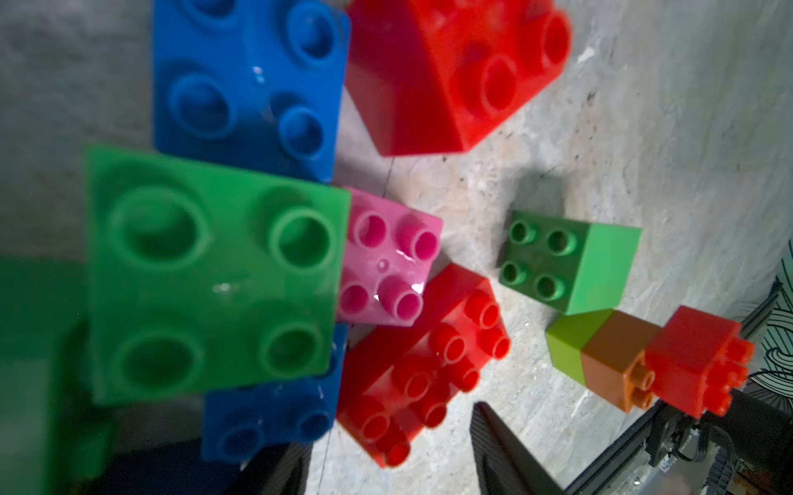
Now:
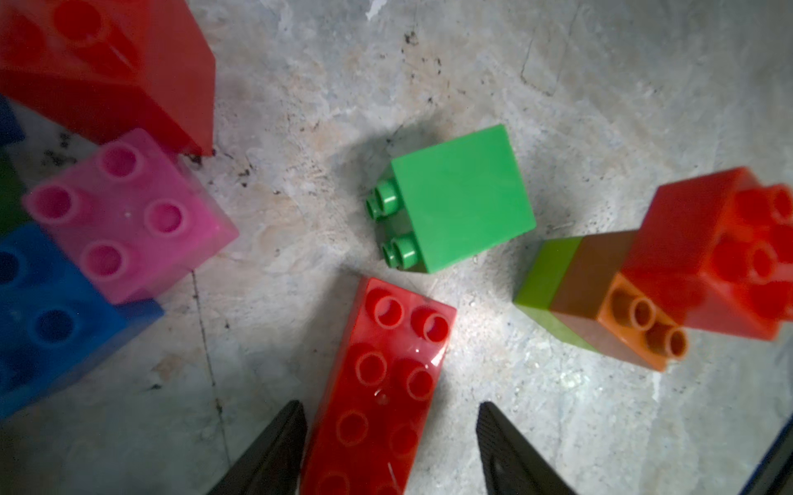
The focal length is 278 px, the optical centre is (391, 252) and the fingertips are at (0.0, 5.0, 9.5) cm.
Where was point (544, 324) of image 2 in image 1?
[554, 353]
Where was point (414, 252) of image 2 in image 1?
[561, 293]
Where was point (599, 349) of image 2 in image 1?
[588, 384]
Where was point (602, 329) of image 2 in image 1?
[617, 380]
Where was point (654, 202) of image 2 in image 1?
[676, 314]
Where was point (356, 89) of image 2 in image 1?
[544, 119]
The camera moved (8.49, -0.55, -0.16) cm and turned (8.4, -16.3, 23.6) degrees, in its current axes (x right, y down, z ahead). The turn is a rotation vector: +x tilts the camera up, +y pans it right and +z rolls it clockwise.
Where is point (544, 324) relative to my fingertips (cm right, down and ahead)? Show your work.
In image 1: (554, 353)
Lens distortion: small
Corrected for the turn = (554, 353) rotated by (-8.4, 16.3, -23.6) degrees = (750, 316)
Parallax in x = 750 - 544 = 206 px
Pixels from centre = 750 - 391 = 359 px
Depth = (focal length * move right - pixels from centre * move ahead) / parallax = (278 * 8.49 - 359 * (-0.16)) / 206 = (2360.22 - (-57.44)) / 206 = 2417.66 / 206 = 11.7 cm
Right of the camera: about 6.4 cm
Down from the camera: about 2.8 cm
Offset = (right, down, depth) - fingertips = (6.4, 2.8, 11.7) - (0.0, 5.0, 9.5) = (6.4, -2.2, 2.2) cm
Between the fingers? no
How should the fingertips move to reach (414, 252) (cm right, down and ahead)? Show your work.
In image 1: (561, 293)
Lens distortion: small
Corrected for the turn = (561, 293) rotated by (-8.4, 16.3, -23.6) degrees = (712, 239)
Parallax in x = 712 - 414 = 298 px
Pixels from centre = 712 - 391 = 321 px
Depth = (focal length * move right - pixels from centre * move ahead) / parallax = (278 * 8.49 - 321 * (-0.16)) / 298 = (2360.22 - (-51.36)) / 298 = 2411.58 / 298 = 8.1 cm
Right of the camera = (x - centre x) * depth / focal length = (414 - 391) * 8.1 / 278 = 0.7 cm
Down from the camera = (y - centre y) * depth / focal length = (252 - 252) * 8.1 / 278 = 0.0 cm
Offset = (right, down, depth) - fingertips = (0.7, 0.0, 8.1) - (0.0, 5.0, 9.5) = (0.7, -5.0, -1.4) cm
Between the fingers? no
